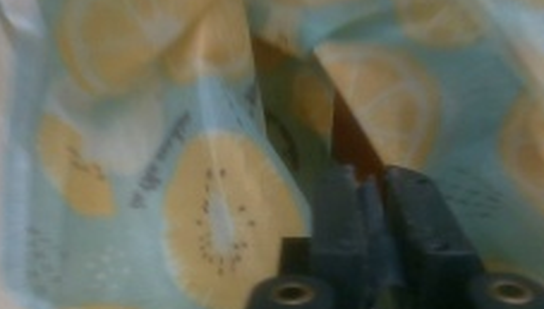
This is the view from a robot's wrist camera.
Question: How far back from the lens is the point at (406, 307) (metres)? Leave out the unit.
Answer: 0.075

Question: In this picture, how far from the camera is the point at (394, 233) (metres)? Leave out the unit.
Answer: 0.085

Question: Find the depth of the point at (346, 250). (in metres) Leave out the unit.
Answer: 0.075

